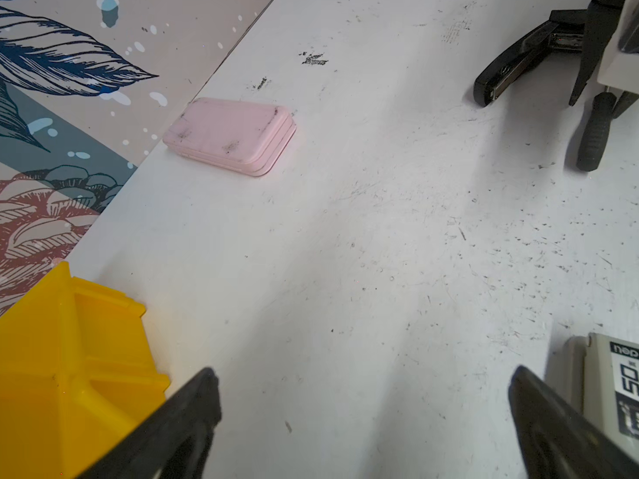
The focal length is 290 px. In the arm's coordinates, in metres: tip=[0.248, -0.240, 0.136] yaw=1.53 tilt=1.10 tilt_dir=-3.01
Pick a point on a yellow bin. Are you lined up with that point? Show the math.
Yellow bin: at (54, 384)
Going straight down, the gripper lands at: (421, 404)
Error right in the picture ≈ -0.365 m
Error up in the picture ≈ 0.027 m
Picture right, in the arm's axes = (cos(yaw), sin(yaw)) = (cos(1.53), sin(1.53)) = (0.041, 0.999)
Picture up, in the arm's axes = (-sin(yaw), cos(yaw)) = (-0.999, 0.041)
Move = error right * picture right + error up * picture up = -0.365 * (0.041, 0.999) + 0.027 * (-0.999, 0.041) = (-0.042, -0.364) m
New position = tip + move = (0.248, -0.240) + (-0.042, -0.364) = (0.206, -0.604) m
Length of the move = sqrt((-0.042)^2 + (-0.364)^2) = 0.366 m
Lined up (within 0.02 m)? 0.366 >= 0.02, so no
